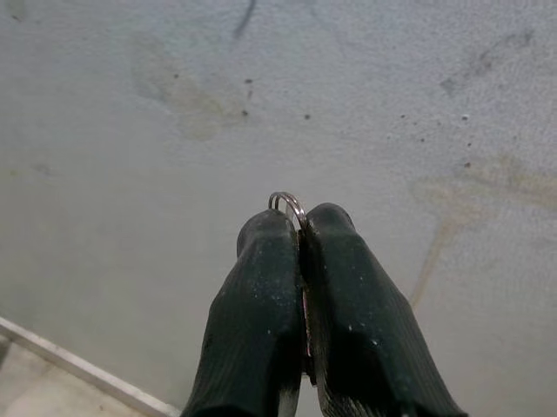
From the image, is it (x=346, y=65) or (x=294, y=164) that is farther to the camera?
(x=294, y=164)

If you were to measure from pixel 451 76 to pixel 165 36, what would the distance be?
0.688 feet

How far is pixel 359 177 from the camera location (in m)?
0.271

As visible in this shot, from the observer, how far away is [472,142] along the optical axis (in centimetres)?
22.6

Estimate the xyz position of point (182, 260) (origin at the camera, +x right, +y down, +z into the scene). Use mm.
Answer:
(-113, 70, 427)

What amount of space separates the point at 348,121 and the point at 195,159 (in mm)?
151

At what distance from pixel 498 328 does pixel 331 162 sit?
196mm

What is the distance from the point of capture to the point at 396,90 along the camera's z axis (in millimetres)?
228

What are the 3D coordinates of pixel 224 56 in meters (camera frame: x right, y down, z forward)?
(-0.039, -0.109, 0.265)

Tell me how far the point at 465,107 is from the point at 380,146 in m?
0.058

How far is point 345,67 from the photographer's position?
0.766 feet

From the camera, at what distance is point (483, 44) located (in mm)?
197

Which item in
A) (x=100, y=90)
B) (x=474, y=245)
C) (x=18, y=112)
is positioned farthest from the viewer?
(x=18, y=112)

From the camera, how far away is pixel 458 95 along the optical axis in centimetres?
21.5

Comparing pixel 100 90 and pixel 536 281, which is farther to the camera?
pixel 100 90

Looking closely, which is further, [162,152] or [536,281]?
[162,152]

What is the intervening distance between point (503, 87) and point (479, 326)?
0.198 m

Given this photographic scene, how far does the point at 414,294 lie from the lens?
309mm

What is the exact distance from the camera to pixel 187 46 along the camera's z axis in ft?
0.898

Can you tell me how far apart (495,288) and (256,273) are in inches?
10.87

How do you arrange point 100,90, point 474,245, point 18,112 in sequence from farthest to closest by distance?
point 18,112 → point 100,90 → point 474,245

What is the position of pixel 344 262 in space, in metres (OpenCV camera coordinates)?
(0.013, 0.012, 0.068)

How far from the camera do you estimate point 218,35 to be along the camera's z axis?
259 mm
